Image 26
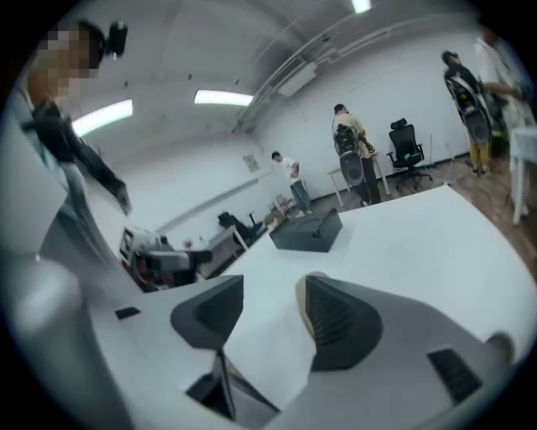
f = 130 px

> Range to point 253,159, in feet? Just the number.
12.2
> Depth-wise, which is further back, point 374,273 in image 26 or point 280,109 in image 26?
point 280,109 in image 26
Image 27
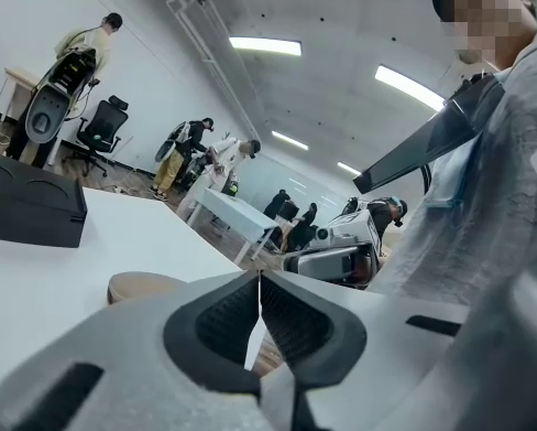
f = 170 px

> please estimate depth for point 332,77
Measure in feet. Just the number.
7.7
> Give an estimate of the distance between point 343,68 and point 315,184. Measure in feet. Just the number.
10.6
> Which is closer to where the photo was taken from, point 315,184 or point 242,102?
point 242,102
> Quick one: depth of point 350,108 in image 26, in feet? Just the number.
6.6
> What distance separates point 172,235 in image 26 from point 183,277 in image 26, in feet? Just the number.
9.0
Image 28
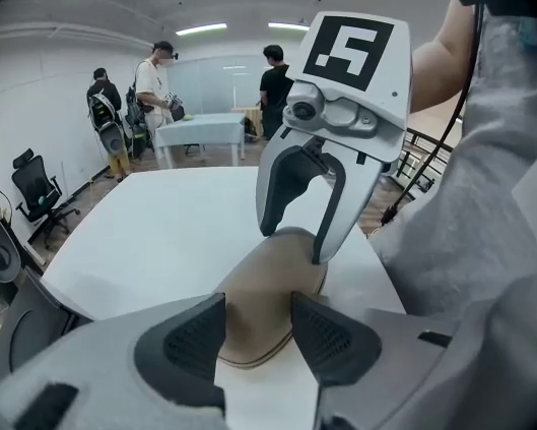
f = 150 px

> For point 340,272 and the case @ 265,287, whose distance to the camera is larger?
point 340,272
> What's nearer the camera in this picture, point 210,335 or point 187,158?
point 210,335
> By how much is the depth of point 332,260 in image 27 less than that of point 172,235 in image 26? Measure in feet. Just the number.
6.6
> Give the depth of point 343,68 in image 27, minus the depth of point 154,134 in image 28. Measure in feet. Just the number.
2.6
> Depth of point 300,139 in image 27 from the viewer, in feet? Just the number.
16.3
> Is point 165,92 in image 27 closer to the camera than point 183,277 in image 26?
No.
